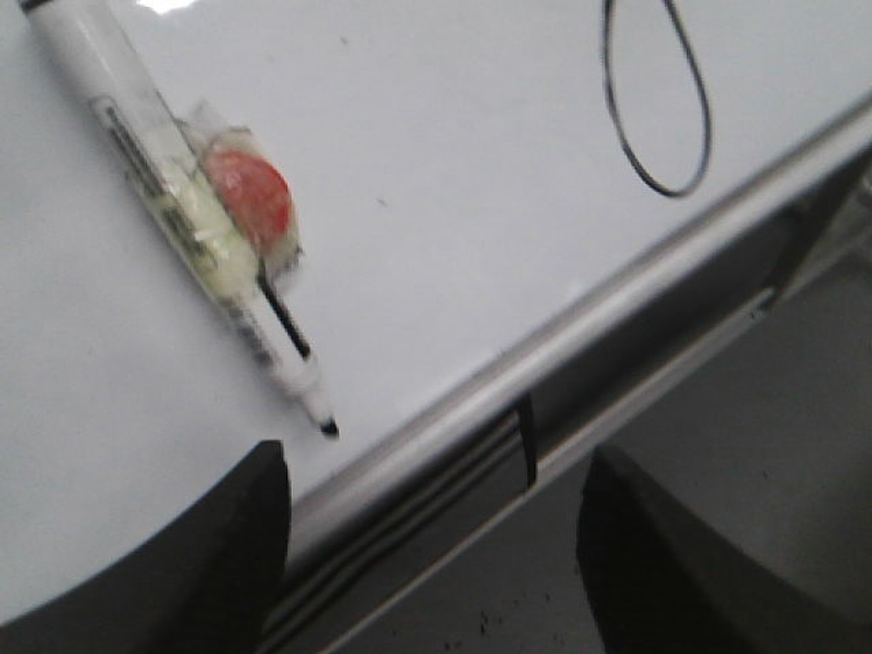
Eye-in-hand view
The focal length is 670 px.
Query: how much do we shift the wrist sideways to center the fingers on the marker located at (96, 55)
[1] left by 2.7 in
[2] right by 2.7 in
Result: 1
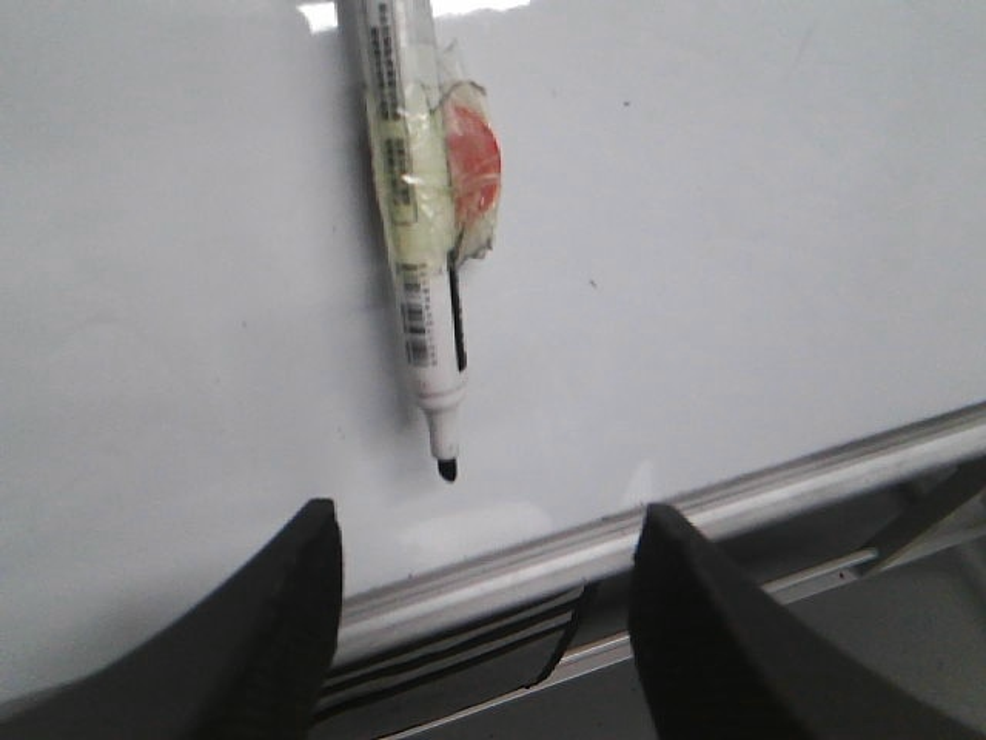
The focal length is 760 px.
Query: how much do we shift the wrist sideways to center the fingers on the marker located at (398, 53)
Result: left by 0.7 in
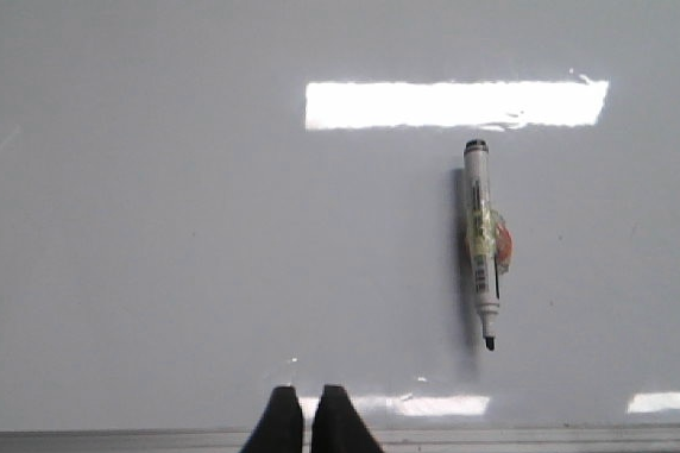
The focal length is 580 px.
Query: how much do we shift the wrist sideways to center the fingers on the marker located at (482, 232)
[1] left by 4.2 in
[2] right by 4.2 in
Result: 2
